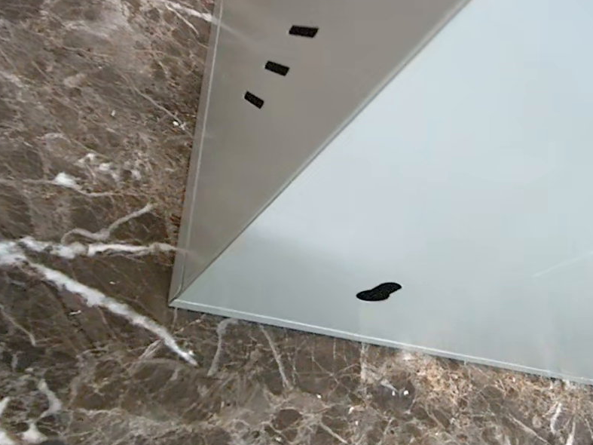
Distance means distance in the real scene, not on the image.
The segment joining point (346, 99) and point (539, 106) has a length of 0.048 metres.
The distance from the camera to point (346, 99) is 0.130 metres.
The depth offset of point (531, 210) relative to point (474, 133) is 0.032 metres.
